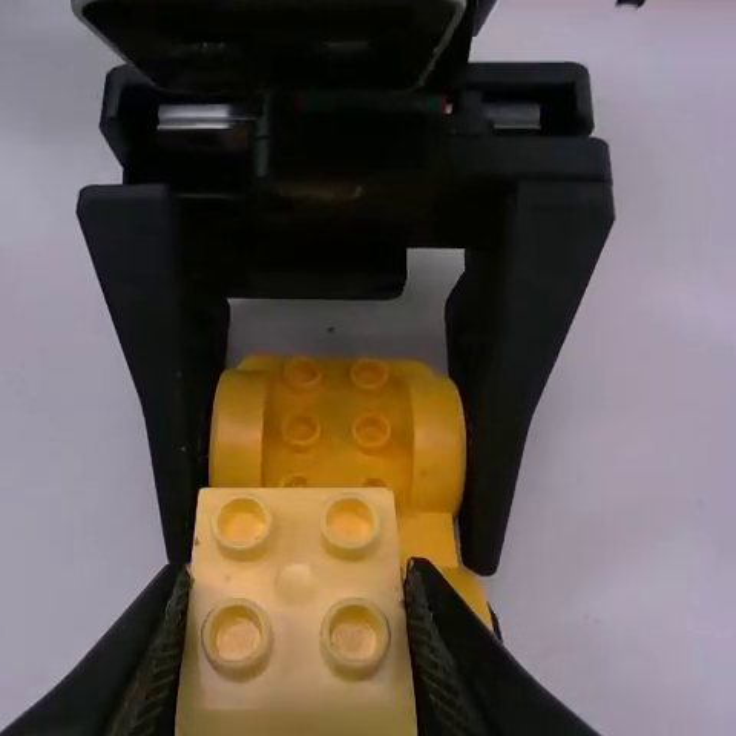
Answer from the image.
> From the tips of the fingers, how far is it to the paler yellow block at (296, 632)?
1.1 cm
